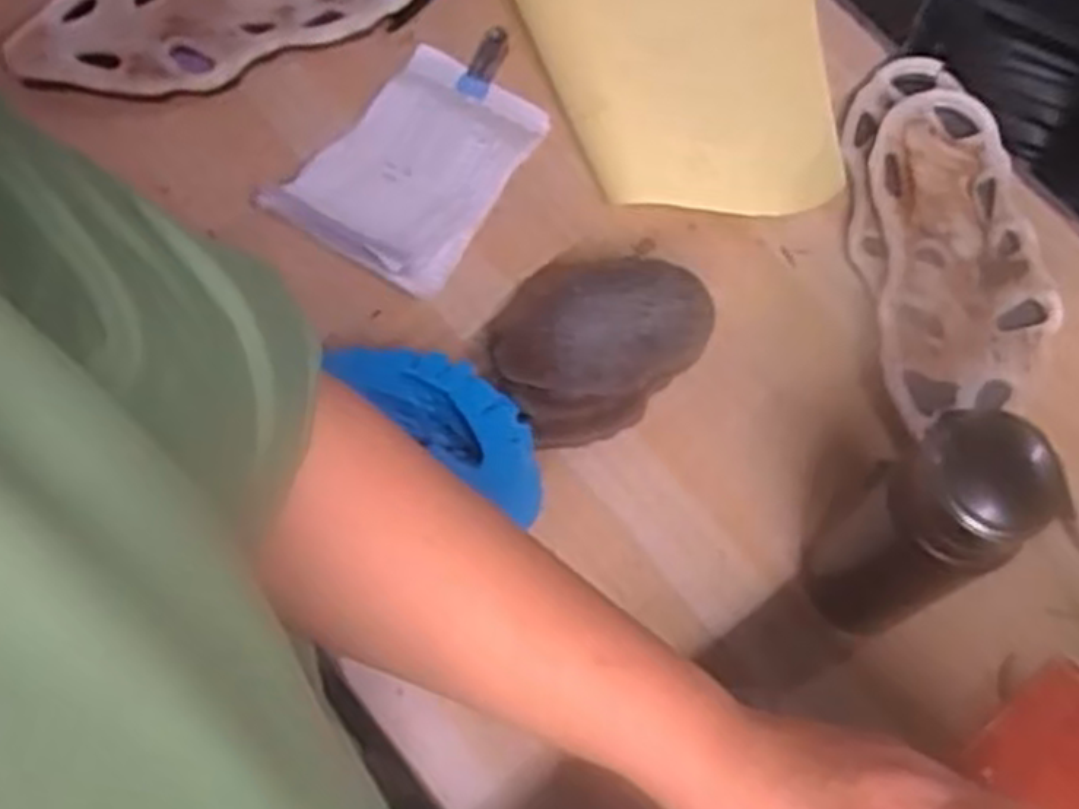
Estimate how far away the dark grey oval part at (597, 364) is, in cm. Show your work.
Edges: (518, 409), (698, 275)
Actual size ≈ 14.3 cm
Size in the image = √((698 − 518)² + (409 − 275)²) = 224 px
Focal length ≈ 1130 px
Depth = focal length × actual size ÷ size in the image = 1130 × 14.3 ÷ 224 = 72.1 cm
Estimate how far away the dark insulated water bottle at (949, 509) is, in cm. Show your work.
Edges: (815, 612), (1046, 436)
Actual size ≈ 16.0 cm
Size in the image = √((1046 − 815)² + (612 − 436)²) = 290 px
Depth = focal length × actual size ÷ size in the image = 1130 × 16.0 ÷ 290 = 62.3 cm
